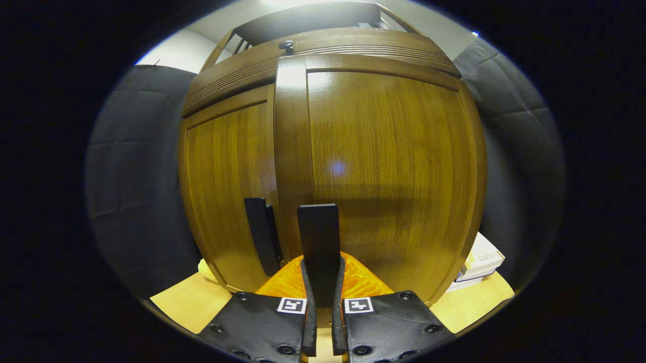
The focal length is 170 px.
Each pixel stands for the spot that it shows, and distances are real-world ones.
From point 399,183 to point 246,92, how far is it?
0.919 ft

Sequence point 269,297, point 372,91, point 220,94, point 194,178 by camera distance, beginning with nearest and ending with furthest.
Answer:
1. point 269,297
2. point 372,91
3. point 220,94
4. point 194,178

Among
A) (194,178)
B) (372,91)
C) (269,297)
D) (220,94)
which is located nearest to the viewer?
(269,297)

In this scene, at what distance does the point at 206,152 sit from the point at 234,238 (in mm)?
183

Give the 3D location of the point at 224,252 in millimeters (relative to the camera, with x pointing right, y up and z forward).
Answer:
(-206, -157, 261)

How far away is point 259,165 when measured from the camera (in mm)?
214

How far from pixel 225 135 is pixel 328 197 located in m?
0.200

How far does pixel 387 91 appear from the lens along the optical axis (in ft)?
0.514

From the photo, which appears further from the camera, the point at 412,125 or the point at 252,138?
the point at 252,138

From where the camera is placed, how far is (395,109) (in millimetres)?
162

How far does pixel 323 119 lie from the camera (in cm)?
16.8

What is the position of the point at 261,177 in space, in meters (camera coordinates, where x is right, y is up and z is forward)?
(-0.088, 0.012, 0.216)

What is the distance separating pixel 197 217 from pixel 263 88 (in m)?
0.307

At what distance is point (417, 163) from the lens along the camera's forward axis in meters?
0.172

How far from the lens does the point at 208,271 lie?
1.205 ft

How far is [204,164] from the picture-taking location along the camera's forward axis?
0.234 m

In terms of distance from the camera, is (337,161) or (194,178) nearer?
(337,161)

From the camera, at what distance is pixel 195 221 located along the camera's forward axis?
260mm

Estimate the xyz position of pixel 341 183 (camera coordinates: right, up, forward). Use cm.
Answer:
(1.9, 0.2, 18.2)

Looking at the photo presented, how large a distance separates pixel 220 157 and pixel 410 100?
0.296m

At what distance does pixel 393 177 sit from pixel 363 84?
0.134m

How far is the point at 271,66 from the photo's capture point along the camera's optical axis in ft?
0.603

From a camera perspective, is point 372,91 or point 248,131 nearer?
point 372,91
